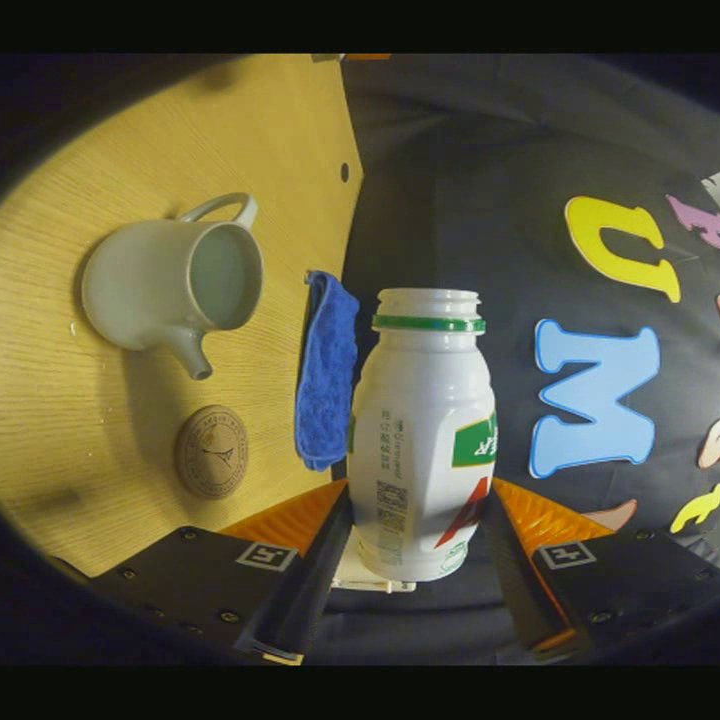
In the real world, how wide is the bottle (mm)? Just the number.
51
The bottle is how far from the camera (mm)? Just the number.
100
